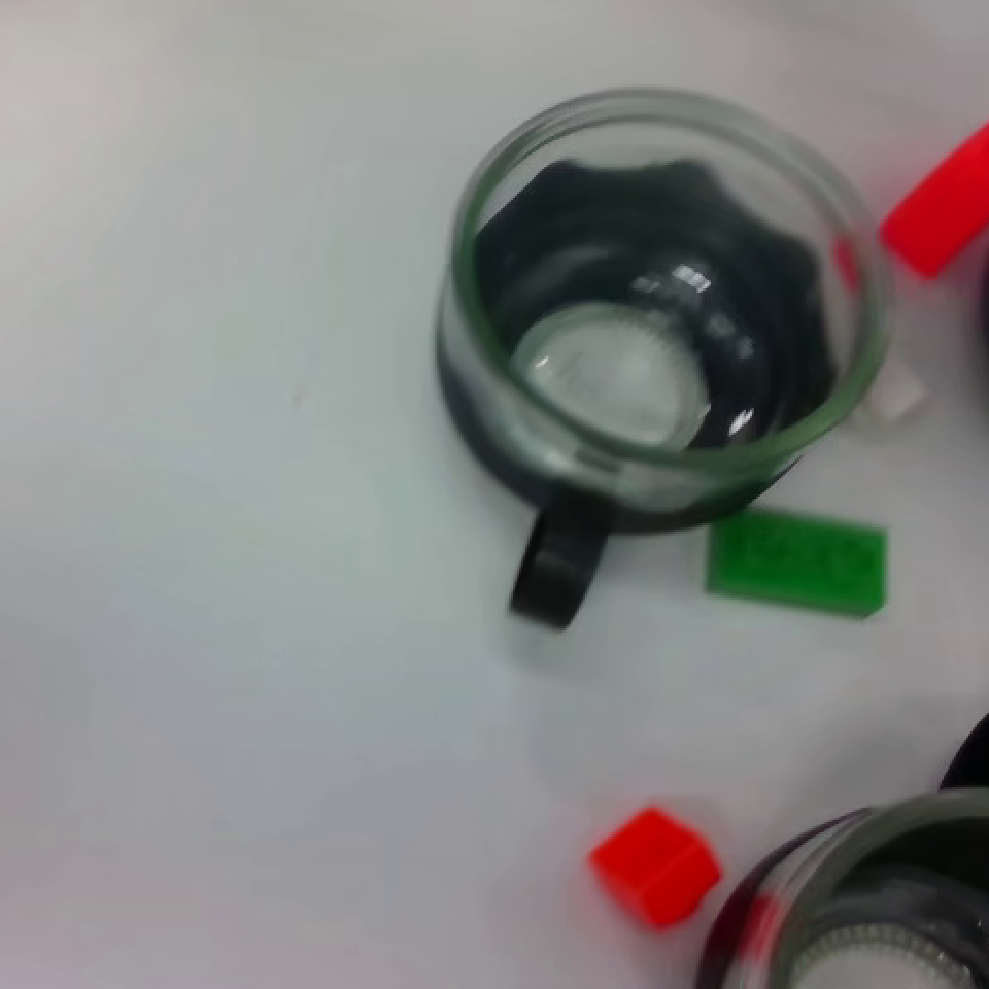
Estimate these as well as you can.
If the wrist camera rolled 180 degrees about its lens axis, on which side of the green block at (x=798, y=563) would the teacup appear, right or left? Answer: right
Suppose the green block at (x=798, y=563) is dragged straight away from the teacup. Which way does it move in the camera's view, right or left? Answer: right
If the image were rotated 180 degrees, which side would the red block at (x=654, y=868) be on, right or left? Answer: left
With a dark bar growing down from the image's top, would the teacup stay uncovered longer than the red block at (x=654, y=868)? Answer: no
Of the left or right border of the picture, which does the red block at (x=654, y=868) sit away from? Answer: left
